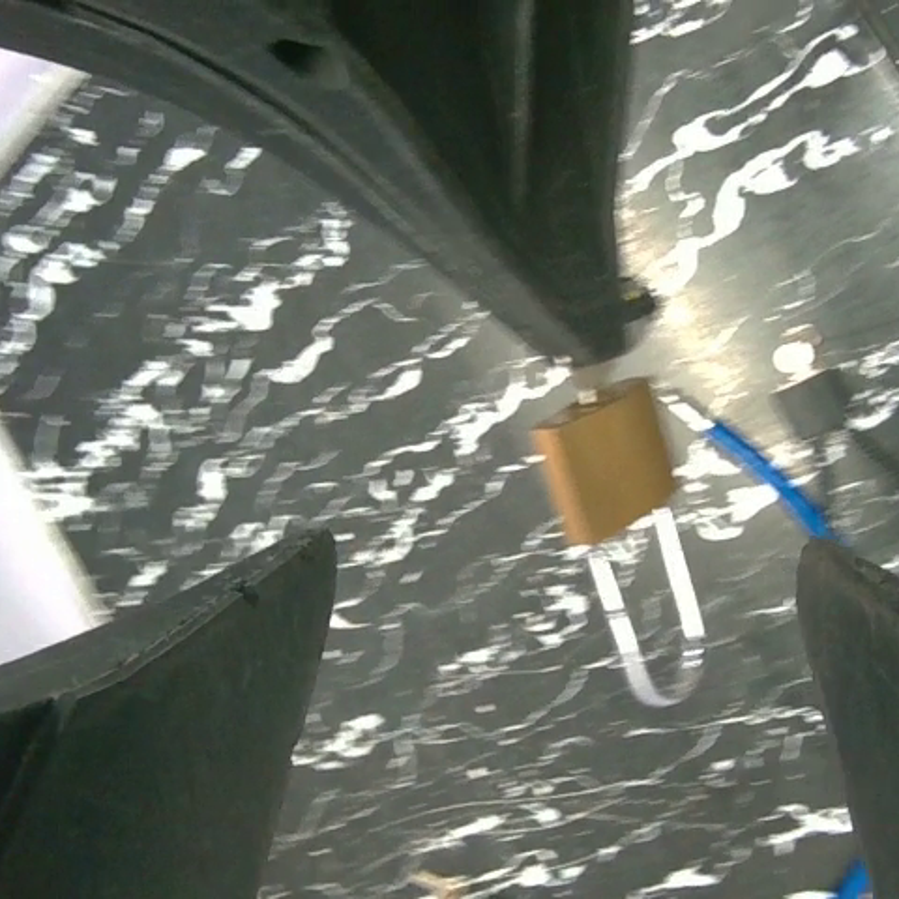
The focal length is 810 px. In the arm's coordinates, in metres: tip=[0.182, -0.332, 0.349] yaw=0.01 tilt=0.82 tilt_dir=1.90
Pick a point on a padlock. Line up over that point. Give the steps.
Padlock: at (602, 441)
Where the gripper would land: (576, 542)
Offset right in the picture ≈ 0.003 m
Offset up in the picture ≈ 0.019 m
Picture right, in the arm's axes = (cos(yaw), sin(yaw)) = (cos(0.01), sin(0.01)) = (1.000, 0.010)
Picture up, in the arm's axes = (-sin(yaw), cos(yaw)) = (-0.010, 1.000)
Move = offset right × picture right + offset up × picture up = 0.003 × (1.000, 0.010) + 0.019 × (-0.010, 1.000) = (0.003, 0.019) m
New position = tip + move = (0.182, -0.332) + (0.003, 0.019) = (0.185, -0.313) m
Length of the move = √(0.003² + 0.019²) = 0.019 m
Lined up already (within 0.02 m)? 0.019 < 0.02, so yes
